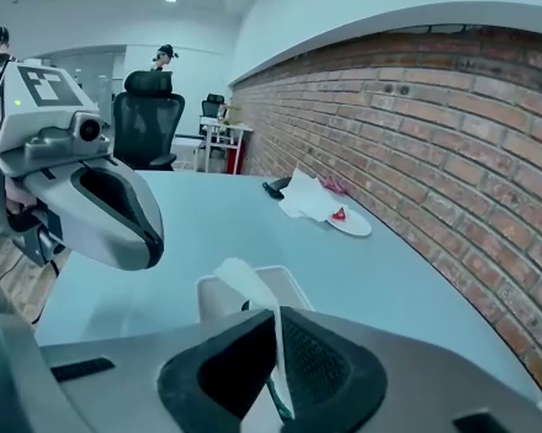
Q1. Find the depth of pixel (181, 229). [mm] Reply in plain English.
A1. Pixel (181, 229) sits 350 mm from the camera.

Q2. Estimate depth: pixel (264, 210). [mm] Reply in plain English.
A2. Looking through the camera, pixel (264, 210) is about 476 mm away.

Q3. how far apart pixel (264, 210) and pixel (210, 84)
[mm] Reply in plain English.
A3. A straight line from pixel (264, 210) to pixel (210, 84) would be 4510 mm long.

